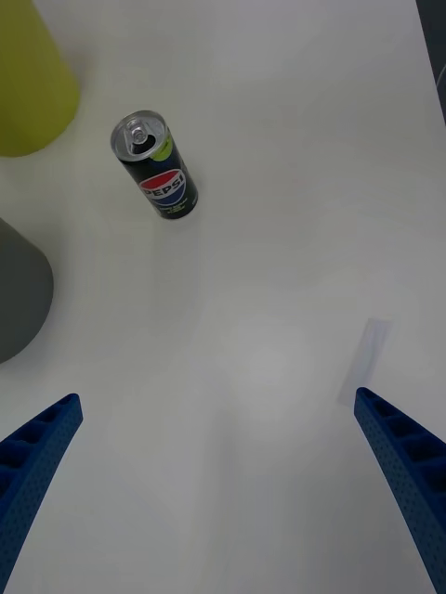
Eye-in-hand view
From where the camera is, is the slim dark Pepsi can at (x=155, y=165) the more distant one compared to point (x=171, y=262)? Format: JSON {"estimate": false}
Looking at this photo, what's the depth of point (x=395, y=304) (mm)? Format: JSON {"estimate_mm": 329}
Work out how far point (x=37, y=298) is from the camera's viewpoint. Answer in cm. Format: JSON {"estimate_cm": 38.2}
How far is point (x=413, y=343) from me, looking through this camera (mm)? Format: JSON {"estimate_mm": 316}
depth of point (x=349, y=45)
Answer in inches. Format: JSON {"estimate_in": 16.7}
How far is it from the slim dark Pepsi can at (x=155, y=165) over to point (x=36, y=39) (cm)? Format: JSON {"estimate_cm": 24.0}
